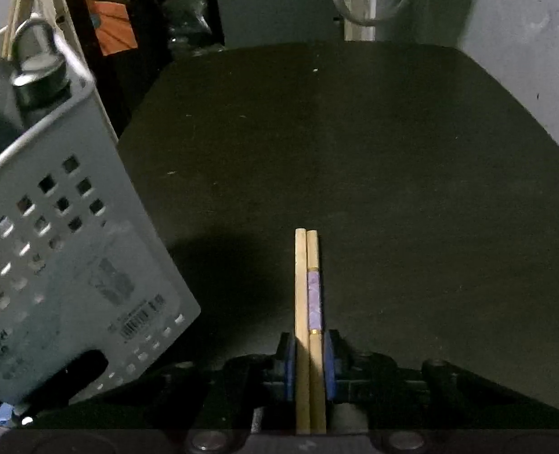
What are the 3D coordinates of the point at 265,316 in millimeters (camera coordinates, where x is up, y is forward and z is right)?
(-50, 184, -8)

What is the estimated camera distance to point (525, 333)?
15.2 centimetres

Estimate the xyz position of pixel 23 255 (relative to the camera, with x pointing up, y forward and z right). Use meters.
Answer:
(-0.006, 0.087, -0.085)

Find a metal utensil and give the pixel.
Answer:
[35, 70]

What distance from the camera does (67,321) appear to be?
11.2 cm

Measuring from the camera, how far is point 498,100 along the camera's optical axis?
32.3 centimetres

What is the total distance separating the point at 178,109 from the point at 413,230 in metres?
0.294

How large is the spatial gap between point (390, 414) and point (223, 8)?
3.868 ft

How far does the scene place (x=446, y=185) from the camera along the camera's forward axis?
23.5 cm

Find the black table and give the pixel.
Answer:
(395, 165)

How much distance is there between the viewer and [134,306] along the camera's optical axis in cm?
14.1

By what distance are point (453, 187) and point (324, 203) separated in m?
0.102

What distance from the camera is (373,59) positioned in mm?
406

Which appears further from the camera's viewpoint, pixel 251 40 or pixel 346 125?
pixel 251 40

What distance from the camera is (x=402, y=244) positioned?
0.671 ft

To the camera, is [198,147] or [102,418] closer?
[102,418]

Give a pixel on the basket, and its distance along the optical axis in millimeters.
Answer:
[47, 264], 97 millimeters

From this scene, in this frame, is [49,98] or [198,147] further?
[198,147]

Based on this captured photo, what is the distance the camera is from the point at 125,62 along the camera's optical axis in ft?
4.666

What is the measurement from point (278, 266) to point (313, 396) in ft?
0.303
